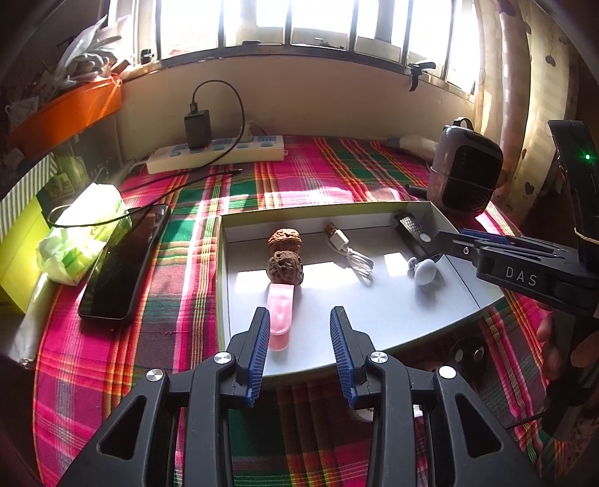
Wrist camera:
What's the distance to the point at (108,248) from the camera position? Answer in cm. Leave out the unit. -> 20.8
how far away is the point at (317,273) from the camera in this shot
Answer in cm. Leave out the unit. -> 20.6
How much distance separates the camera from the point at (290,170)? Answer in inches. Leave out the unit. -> 13.8
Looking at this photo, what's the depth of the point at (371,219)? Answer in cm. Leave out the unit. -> 24.8
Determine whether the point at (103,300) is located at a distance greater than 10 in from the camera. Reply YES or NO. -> NO.
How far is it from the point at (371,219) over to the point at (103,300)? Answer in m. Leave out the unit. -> 0.293
